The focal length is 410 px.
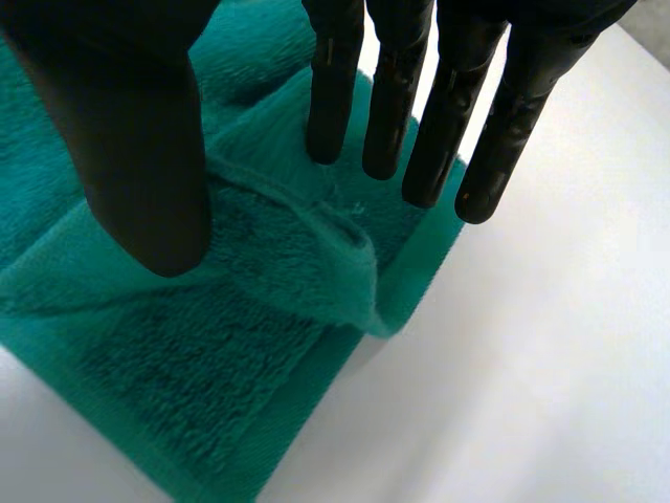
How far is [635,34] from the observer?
0.52 m

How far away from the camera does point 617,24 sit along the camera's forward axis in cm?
48.7
